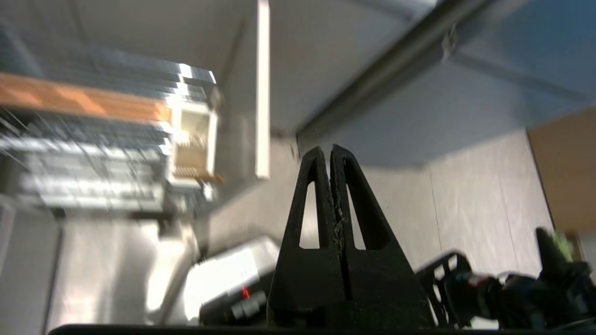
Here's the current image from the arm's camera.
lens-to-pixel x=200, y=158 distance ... 58.9 cm.
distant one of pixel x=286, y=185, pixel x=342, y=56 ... Pixel x=286, y=185.
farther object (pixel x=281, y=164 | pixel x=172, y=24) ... Pixel x=281, y=164.
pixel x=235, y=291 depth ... 86.6 cm.
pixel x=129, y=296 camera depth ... 93.2 cm.
